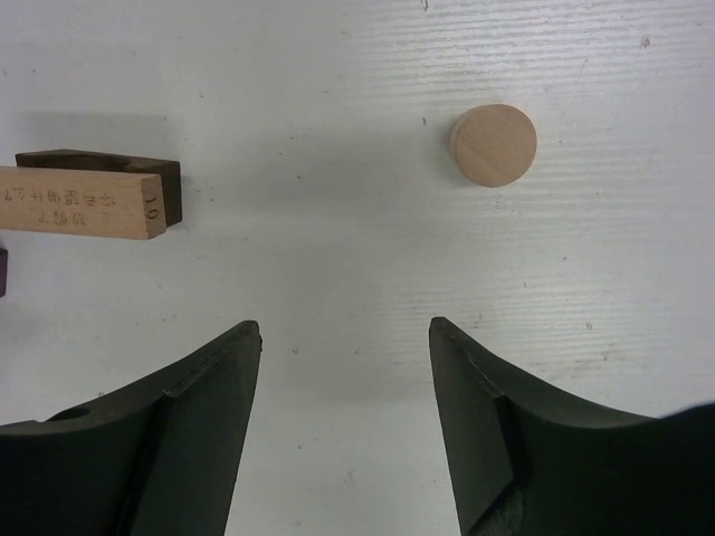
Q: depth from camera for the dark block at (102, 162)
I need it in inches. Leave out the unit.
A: 7.9
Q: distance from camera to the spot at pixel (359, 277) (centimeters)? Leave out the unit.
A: 21.4
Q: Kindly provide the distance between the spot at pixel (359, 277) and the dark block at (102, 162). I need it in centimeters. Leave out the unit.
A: 13.0
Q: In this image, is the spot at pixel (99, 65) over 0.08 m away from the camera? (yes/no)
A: Yes
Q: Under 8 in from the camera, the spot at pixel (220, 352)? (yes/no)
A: Yes
